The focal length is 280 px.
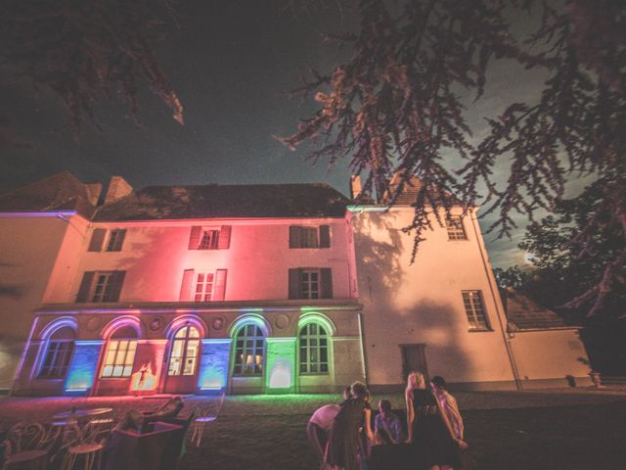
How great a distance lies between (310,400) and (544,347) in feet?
37.3

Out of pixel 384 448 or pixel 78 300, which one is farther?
pixel 78 300

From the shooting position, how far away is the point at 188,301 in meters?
14.4

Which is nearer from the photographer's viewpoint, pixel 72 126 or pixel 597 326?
pixel 72 126

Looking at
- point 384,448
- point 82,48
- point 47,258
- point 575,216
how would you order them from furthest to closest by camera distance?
point 575,216, point 47,258, point 384,448, point 82,48

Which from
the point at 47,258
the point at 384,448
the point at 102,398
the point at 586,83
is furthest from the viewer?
the point at 47,258

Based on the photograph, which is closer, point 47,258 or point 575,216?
point 47,258

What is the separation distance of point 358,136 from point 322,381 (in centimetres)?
1209

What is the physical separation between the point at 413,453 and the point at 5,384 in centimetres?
1784

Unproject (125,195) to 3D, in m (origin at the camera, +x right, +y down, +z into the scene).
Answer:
(-13.31, -2.81, 19.61)

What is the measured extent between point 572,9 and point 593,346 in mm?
22790

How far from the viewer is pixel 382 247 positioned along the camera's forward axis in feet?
48.4

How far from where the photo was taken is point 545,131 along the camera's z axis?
3518 millimetres

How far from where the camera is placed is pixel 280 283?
49.9 feet

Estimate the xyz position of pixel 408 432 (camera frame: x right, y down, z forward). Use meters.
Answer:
(1.49, 3.09, 4.32)

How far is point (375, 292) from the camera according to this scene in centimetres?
1398

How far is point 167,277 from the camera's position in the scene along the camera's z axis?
15133 mm

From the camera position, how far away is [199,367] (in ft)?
42.1

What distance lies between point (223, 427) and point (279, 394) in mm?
5287

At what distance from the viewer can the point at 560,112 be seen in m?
3.16

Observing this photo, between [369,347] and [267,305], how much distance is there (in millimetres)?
5275

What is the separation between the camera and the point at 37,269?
14.2 m

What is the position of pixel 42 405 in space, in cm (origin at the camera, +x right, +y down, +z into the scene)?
(-1010, 638, 1031)
